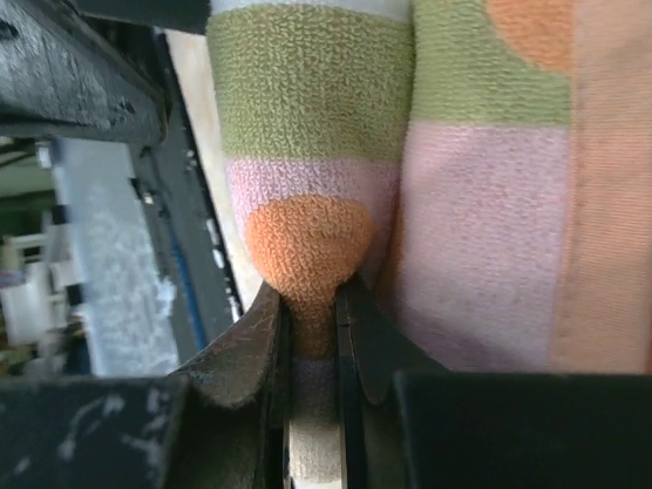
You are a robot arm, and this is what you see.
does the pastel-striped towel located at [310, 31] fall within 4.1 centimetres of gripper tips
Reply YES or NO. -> NO
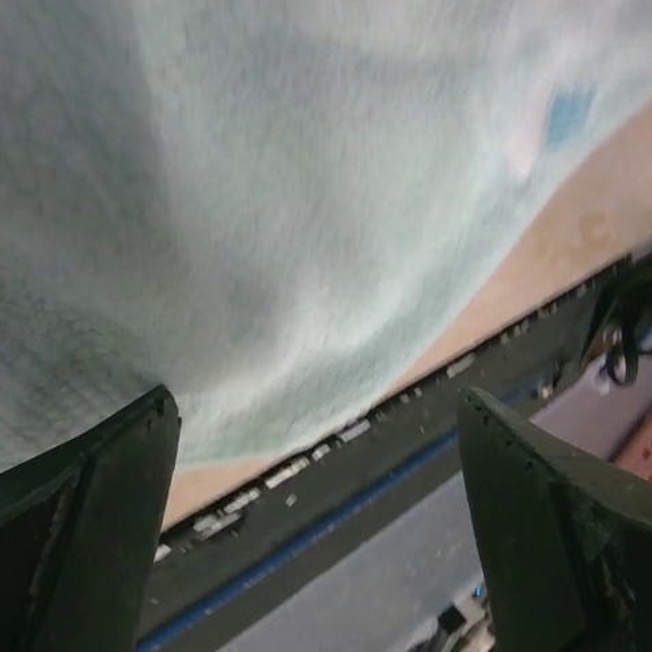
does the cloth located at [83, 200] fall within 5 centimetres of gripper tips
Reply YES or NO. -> NO
